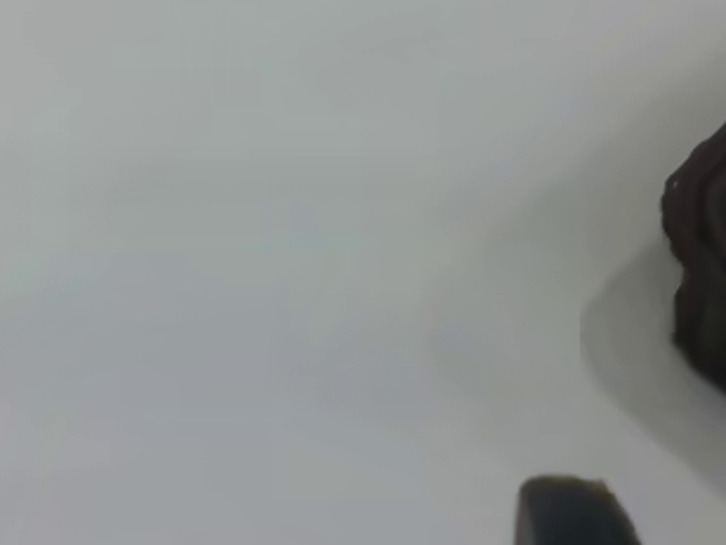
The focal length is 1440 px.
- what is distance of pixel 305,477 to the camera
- 53.0 centimetres.
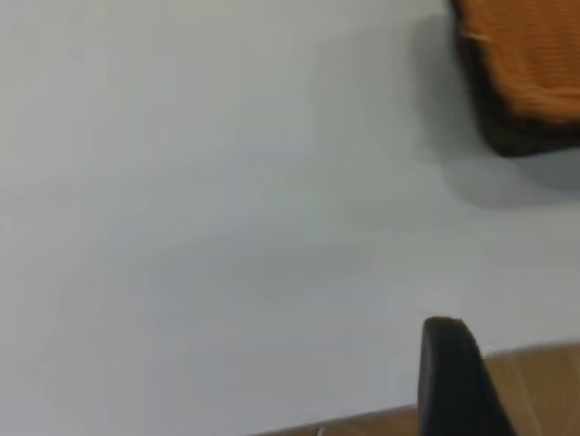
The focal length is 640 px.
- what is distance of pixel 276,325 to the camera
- 46.6 centimetres.
